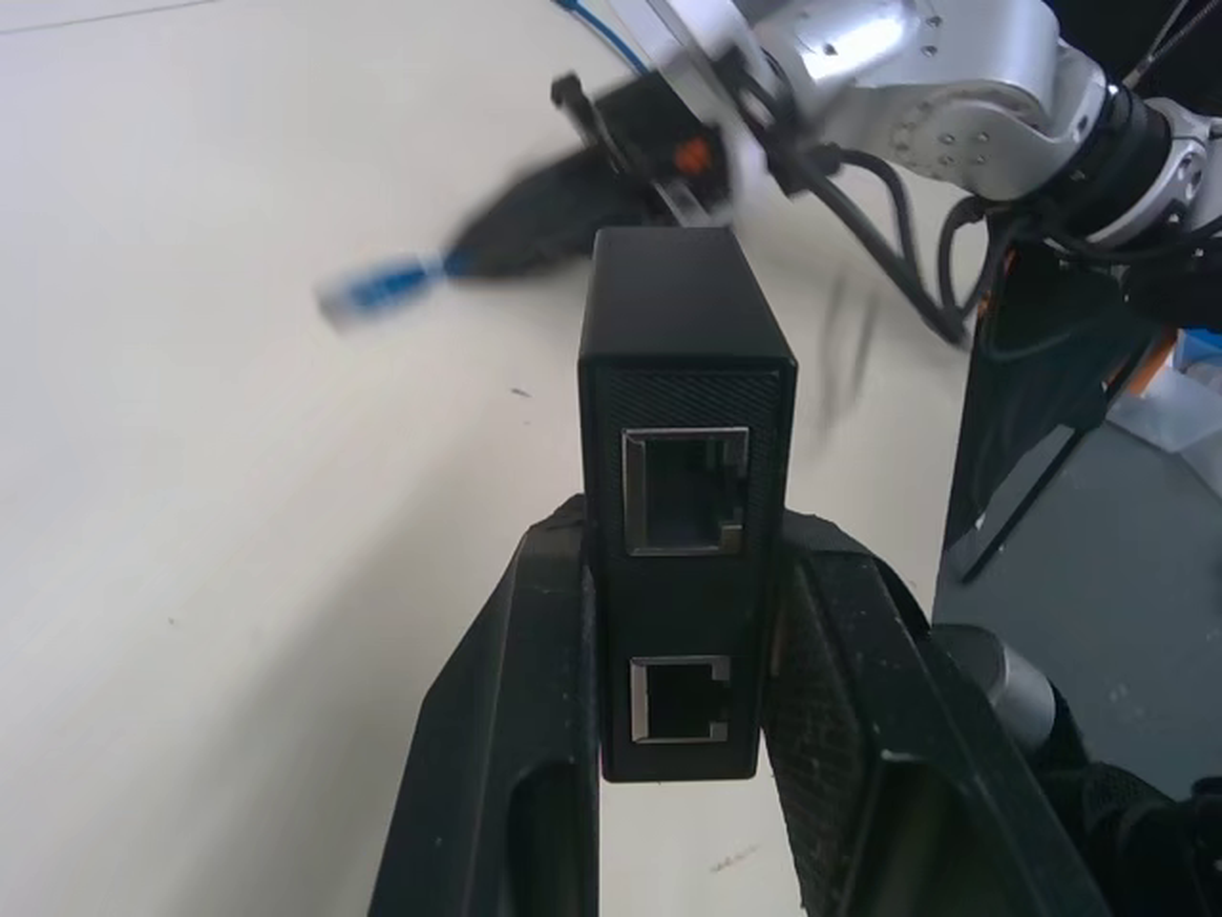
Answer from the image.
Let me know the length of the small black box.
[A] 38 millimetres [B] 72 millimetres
B
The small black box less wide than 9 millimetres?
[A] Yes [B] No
B
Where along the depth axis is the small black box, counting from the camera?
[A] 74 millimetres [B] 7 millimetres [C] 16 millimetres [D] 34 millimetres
A
